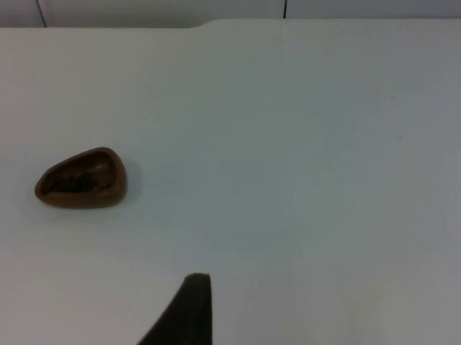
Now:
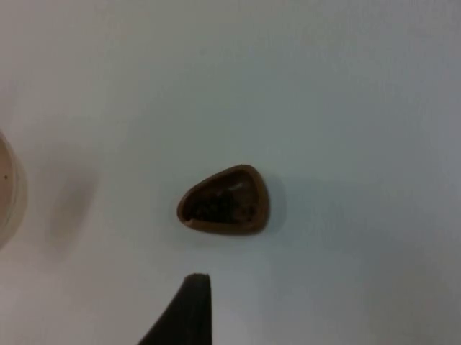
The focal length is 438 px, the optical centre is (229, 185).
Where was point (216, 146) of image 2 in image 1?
[77, 140]
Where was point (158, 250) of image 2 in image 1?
[13, 225]
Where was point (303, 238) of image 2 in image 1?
[156, 205]
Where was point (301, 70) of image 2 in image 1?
[155, 85]
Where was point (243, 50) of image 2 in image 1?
[104, 70]
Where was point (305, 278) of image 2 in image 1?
[158, 234]
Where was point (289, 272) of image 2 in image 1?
[143, 231]
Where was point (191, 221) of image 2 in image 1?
[49, 194]
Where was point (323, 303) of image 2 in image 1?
[173, 251]
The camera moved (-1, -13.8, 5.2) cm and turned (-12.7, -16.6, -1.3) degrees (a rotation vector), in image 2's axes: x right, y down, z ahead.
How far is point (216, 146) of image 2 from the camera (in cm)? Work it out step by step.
Same point in image 1: (77, 140)
Lens distortion: small
With the camera's turn undone = (77, 140) rotated by (12.7, 16.6, 1.3) degrees = (208, 41)
Shift in y = 41 - 146 = -105 px
Pixels from centre = 41 - 185 = -144 px
Depth = (focal length × move down - pixels from centre × move ahead) / shift = (438 × (-13.8) - (-144) × 5.2) / (-105) = (-6044.4 - (-748.8)) / (-105) = -5295.6 / (-105) = 50.4 cm
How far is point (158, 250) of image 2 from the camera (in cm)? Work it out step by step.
Same point in image 1: (13, 225)
Lens distortion: small
With the camera's turn undone = (13, 225) rotated by (12.7, 16.6, 1.3) degrees = (154, 124)
Shift in y = 124 - 250 = -126 px
Pixels from centre = 124 - 185 = -61 px
Depth = (focal length × move down - pixels from centre × move ahead) / shift = (438 × (-13.8) - (-61) × 5.2) / (-126) = (-6044.4 - (-317.2)) / (-126) = -5727.2 / (-126) = 45.5 cm
